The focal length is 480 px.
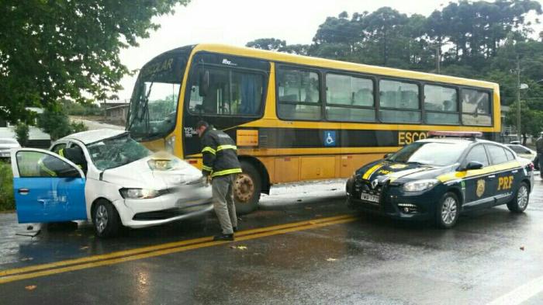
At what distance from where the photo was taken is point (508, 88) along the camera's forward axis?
51.8m

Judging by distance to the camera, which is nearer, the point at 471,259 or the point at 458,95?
the point at 471,259

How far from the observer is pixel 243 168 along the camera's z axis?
936 cm

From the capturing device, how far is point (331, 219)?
8.82m

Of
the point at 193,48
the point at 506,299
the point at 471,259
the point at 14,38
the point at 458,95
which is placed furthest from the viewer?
the point at 458,95

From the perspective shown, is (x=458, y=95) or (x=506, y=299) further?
(x=458, y=95)

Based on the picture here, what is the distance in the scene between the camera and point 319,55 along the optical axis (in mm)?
62375

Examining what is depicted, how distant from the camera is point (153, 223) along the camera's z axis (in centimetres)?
684

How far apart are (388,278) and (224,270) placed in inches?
71.3

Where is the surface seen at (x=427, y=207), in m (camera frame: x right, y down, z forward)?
(2.50, 0.88, 7.64)

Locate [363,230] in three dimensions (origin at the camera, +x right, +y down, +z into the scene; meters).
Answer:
(1.51, 1.27, 7.84)

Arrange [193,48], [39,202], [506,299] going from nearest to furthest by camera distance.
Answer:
[506,299]
[39,202]
[193,48]

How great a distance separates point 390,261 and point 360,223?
255cm

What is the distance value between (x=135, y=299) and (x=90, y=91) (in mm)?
10050

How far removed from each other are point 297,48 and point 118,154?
74384mm

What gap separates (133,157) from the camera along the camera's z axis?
773 centimetres

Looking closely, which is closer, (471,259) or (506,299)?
(506,299)

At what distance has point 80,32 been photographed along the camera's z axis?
37.7 feet

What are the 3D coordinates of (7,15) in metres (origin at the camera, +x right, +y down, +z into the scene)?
(-5.89, -3.06, 10.64)

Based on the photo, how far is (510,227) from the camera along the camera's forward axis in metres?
8.23

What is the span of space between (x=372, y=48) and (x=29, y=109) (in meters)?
59.0

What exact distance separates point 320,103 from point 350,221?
3.19 meters

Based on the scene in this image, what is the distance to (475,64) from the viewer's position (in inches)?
2857
